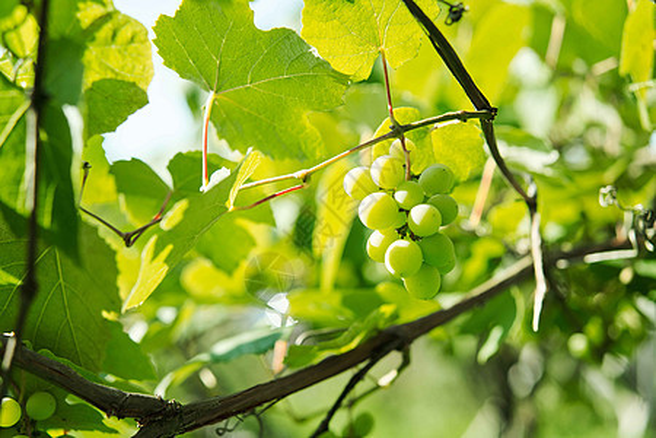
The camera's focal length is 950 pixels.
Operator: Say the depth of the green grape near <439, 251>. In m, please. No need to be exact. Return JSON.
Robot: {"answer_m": 0.49}
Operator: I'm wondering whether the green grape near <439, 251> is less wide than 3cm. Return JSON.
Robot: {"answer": true}
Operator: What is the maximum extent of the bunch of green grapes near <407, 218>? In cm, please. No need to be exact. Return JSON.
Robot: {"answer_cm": 8}
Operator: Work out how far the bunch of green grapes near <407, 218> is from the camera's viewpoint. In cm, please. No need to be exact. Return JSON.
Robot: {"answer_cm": 50}
